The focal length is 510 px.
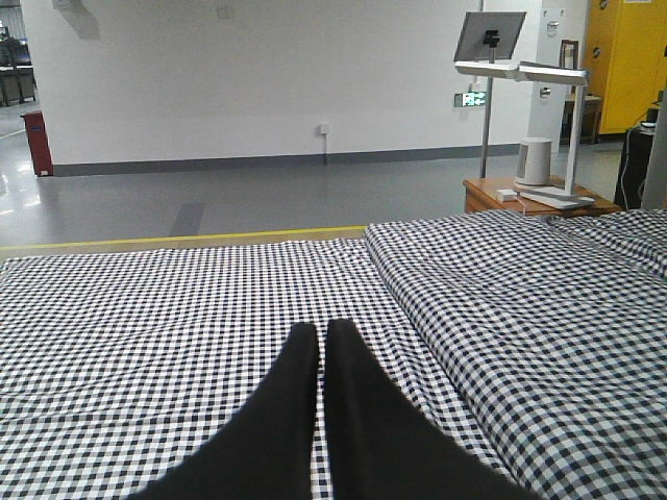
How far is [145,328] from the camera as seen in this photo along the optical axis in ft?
3.529

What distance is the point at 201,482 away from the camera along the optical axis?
61mm

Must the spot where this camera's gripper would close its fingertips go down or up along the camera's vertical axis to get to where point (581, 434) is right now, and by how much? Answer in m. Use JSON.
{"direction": "down", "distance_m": 0.223}

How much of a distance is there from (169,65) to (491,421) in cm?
423.2

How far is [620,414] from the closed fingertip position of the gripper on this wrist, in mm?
702

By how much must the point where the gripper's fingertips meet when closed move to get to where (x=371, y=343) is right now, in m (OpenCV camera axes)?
(0.093, 0.190, 0.875)

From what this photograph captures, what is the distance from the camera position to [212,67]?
14.311 ft

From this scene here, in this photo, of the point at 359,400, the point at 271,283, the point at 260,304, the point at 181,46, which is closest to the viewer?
the point at 359,400

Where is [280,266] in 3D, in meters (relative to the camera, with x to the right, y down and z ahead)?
(-0.112, 0.098, 1.363)

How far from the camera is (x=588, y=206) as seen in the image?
5.813ft

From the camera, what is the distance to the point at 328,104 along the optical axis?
180.40 inches

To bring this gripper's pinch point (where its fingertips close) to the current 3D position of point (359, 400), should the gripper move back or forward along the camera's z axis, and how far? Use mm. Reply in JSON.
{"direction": "back", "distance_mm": 38}

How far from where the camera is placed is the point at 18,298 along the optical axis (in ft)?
4.007

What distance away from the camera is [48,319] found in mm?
1126

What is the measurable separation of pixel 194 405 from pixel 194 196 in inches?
124.70

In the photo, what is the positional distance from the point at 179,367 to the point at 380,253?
0.582 m

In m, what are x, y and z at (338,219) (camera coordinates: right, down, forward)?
(0.096, -0.063, 3.304)

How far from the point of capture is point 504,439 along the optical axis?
27.51 inches

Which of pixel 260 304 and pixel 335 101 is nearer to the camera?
pixel 260 304

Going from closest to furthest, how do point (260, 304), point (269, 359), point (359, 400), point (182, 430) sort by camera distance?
point (359, 400) < point (182, 430) < point (269, 359) < point (260, 304)

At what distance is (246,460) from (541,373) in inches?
31.50

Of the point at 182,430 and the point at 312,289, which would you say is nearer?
the point at 182,430

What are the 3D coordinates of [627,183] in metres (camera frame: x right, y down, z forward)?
(1.321, -0.198, 2.261)

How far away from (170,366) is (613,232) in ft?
3.866

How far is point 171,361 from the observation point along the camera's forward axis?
957 mm

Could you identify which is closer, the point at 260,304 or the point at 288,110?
the point at 260,304

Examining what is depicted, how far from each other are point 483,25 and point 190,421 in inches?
78.74
